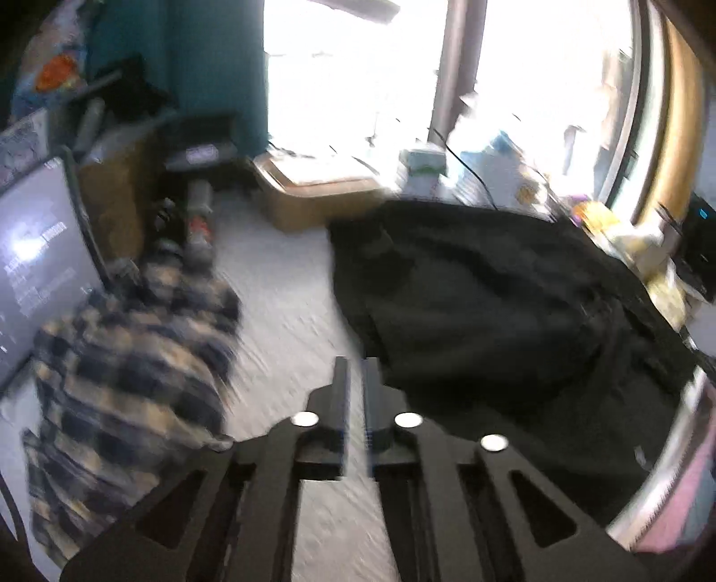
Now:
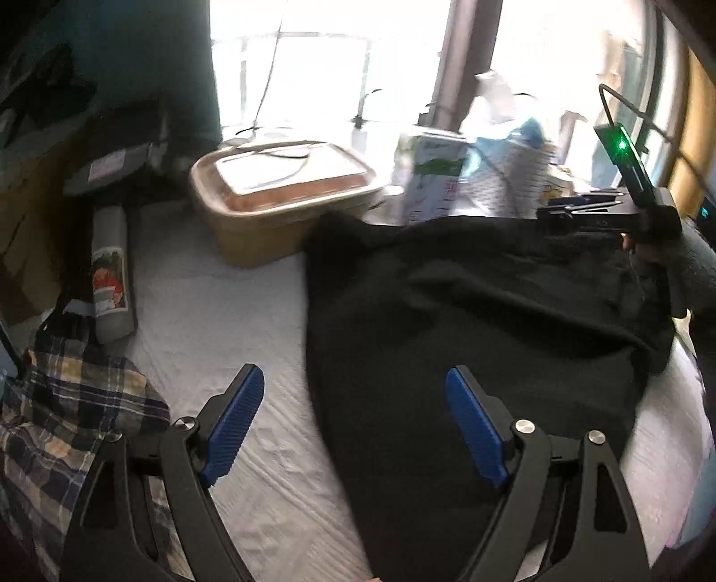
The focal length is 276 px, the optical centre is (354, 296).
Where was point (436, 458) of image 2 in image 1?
[418, 336]
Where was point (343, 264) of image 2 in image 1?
[359, 233]
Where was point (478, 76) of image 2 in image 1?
[462, 99]
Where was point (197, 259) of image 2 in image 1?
[255, 228]
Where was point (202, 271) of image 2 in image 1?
[260, 234]
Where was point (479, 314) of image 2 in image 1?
[452, 267]
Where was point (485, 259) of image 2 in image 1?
[461, 236]
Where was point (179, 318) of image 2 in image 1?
[247, 259]
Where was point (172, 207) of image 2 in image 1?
[228, 195]
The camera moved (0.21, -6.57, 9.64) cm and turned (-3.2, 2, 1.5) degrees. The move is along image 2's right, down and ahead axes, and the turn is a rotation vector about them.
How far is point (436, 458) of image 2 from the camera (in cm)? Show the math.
Same point in image 1: (418, 336)
Lens distortion: too large to triangulate
Depth by eye ≈ 12.1 cm
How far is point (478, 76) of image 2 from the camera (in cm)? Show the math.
Same point in image 1: (462, 99)
Lens distortion: too large to triangulate
Depth by eye ≈ 27.7 cm
